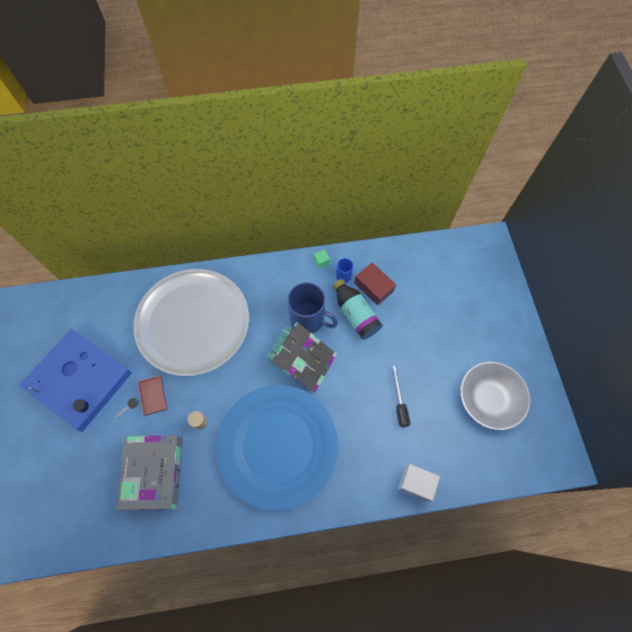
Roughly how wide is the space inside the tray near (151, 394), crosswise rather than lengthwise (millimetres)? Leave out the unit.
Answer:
45
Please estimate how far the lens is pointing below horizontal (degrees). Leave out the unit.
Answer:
68
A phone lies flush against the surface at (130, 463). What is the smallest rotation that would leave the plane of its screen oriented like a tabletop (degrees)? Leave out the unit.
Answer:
0
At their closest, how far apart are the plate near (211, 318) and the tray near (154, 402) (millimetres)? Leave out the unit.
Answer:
13
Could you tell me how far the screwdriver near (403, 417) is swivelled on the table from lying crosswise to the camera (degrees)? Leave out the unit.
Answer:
83
